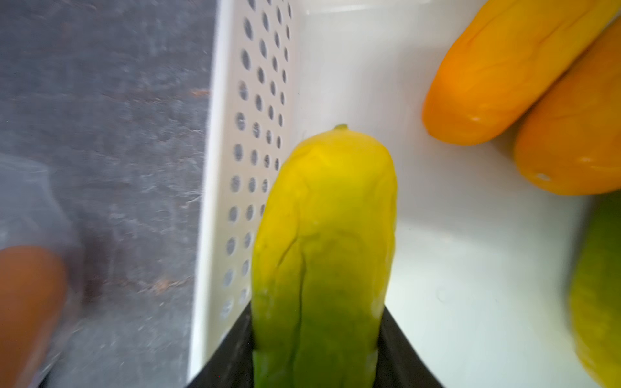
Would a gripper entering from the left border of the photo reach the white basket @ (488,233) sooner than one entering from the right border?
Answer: no
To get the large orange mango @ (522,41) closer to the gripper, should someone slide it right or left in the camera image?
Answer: left
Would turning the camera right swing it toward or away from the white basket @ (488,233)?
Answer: toward
